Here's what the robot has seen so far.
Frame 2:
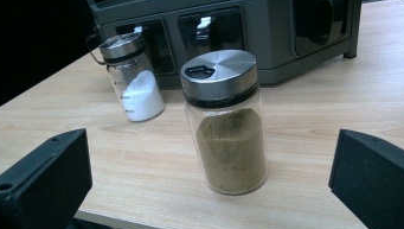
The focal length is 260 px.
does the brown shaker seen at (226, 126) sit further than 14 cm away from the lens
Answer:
Yes
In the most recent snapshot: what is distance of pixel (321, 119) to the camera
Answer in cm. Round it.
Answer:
34 cm
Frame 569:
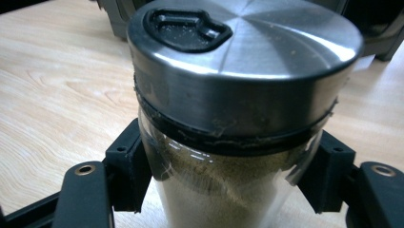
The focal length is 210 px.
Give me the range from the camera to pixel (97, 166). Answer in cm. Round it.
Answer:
7 cm
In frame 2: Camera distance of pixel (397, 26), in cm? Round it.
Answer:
57 cm
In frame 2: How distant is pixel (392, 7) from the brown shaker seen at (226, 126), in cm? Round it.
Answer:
71 cm
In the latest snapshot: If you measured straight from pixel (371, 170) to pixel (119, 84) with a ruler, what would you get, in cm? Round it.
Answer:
33 cm
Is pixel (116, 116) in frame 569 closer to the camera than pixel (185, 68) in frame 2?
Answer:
No
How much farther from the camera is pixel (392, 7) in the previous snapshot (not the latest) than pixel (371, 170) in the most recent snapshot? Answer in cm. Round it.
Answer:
62 cm
